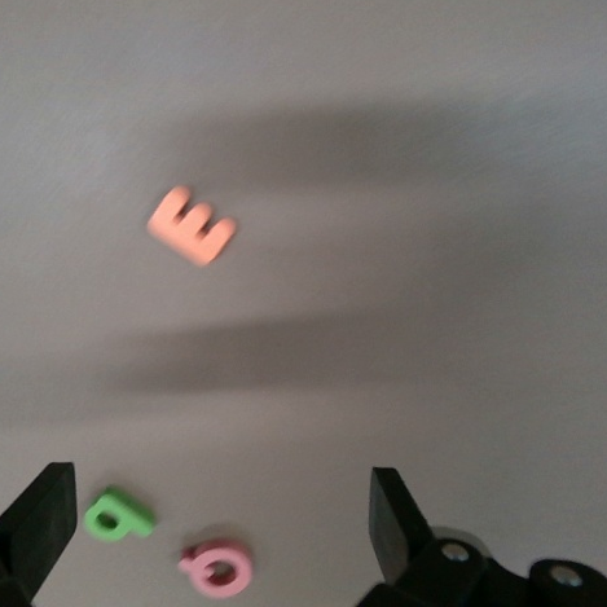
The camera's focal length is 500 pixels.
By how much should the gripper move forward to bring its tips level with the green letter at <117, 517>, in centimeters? 9.2cm
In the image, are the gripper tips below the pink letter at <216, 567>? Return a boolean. false
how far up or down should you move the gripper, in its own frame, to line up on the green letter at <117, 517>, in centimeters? down 5.9cm
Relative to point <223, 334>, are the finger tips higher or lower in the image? lower
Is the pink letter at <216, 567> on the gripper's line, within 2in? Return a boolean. false
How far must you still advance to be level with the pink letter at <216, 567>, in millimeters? 99mm
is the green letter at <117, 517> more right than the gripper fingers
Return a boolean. false
